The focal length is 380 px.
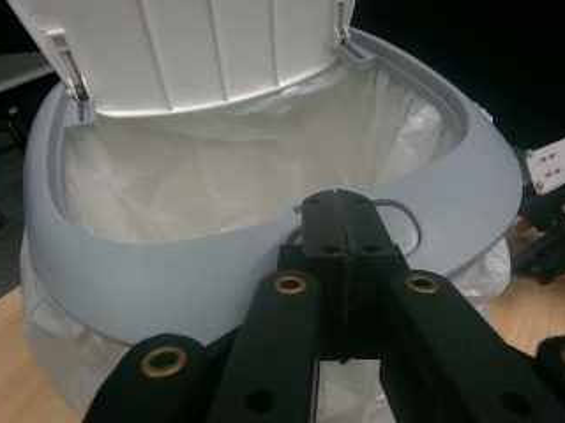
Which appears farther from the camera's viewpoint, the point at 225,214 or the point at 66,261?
the point at 225,214

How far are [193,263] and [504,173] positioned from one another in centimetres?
11.3

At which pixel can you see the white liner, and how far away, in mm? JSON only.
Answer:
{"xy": [216, 166], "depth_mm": 288}

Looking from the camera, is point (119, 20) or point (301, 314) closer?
point (301, 314)

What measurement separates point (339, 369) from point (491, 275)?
0.188ft

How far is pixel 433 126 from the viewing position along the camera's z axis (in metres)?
0.183

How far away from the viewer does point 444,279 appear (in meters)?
0.072

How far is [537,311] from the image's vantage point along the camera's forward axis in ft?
1.178

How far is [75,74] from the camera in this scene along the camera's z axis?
0.188m

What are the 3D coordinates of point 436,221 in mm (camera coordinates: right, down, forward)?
(49, 3, 119)

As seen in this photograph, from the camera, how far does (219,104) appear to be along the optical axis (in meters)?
0.226

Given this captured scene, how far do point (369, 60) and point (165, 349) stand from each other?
0.656ft

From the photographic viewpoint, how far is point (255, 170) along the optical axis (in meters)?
0.299

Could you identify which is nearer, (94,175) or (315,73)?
(94,175)

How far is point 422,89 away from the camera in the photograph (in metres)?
0.190

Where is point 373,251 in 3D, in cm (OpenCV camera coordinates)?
(2.0, 0.9, 8.2)

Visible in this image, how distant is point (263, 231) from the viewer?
10.8cm

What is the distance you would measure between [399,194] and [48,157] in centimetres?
13.1
